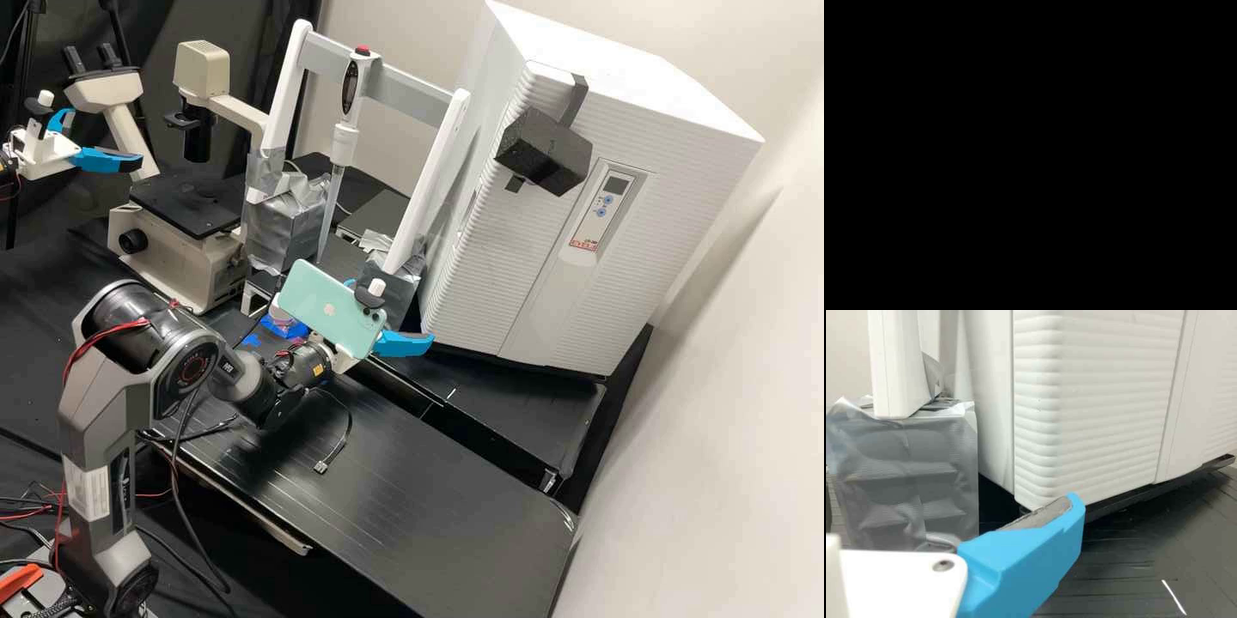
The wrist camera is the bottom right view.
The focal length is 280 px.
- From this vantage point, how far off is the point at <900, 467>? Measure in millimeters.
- Its depth is about 187 millimeters.
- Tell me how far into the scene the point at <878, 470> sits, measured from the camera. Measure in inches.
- About 7.3 inches from the camera.
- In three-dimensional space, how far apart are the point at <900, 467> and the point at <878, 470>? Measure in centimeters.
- Best guess: 1.4 centimeters.
